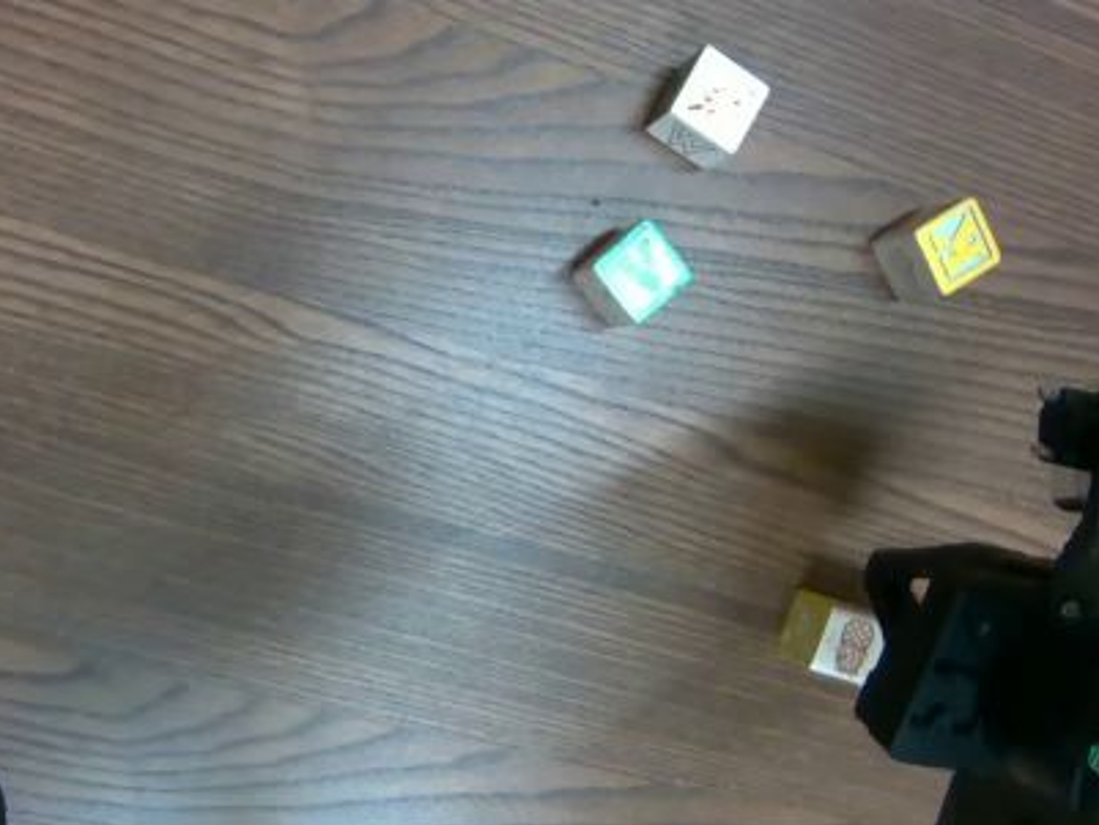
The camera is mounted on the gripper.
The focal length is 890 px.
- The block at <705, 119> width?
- Maybe 33 millimetres.
